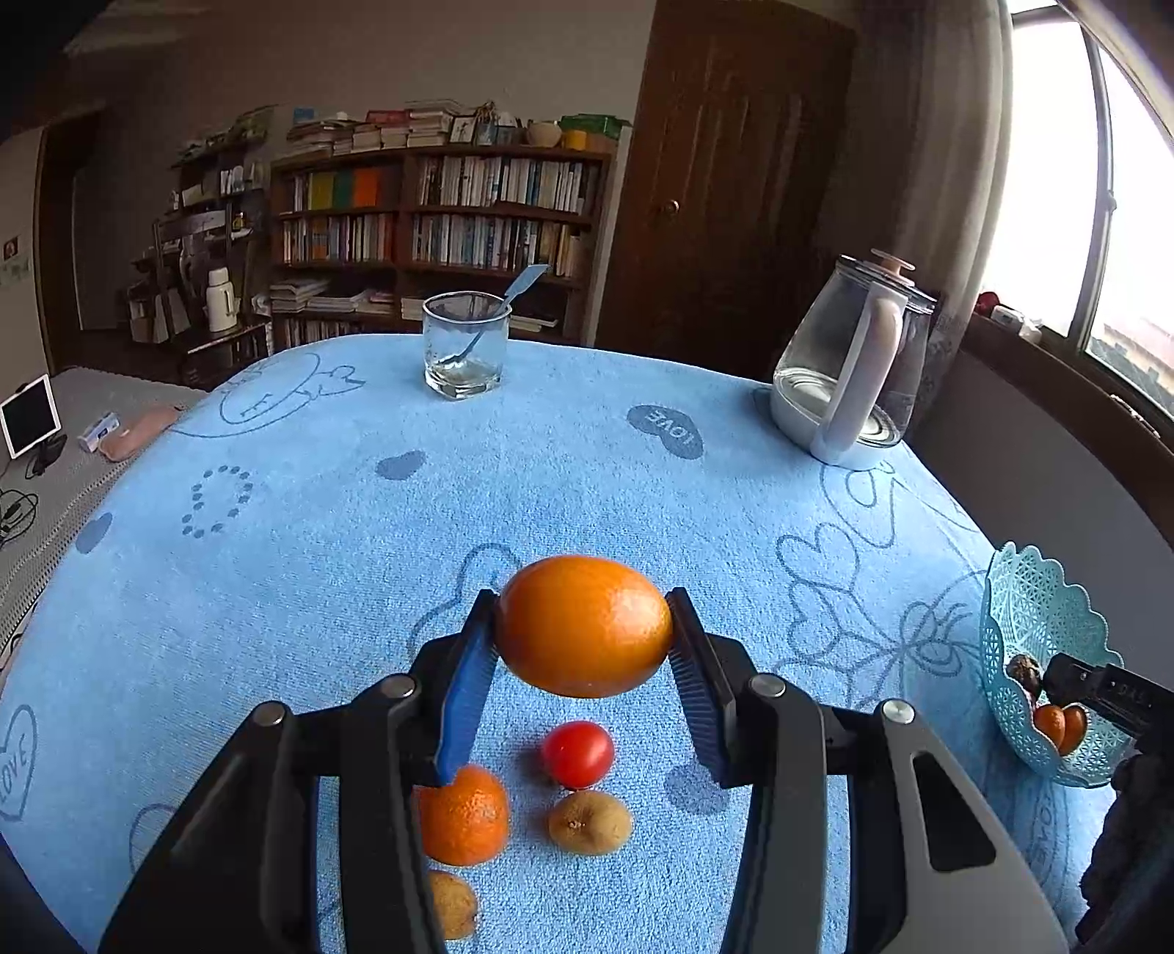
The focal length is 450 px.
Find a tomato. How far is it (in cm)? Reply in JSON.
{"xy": [578, 753], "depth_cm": 14.4}
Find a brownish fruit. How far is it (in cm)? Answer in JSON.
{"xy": [589, 823], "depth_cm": 12.1}
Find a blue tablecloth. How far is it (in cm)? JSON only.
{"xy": [294, 558], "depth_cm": 20.5}
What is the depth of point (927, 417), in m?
0.964
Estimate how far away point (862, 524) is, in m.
0.309
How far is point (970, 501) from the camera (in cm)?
77.6
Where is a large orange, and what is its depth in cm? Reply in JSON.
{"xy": [585, 624], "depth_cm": 9.6}
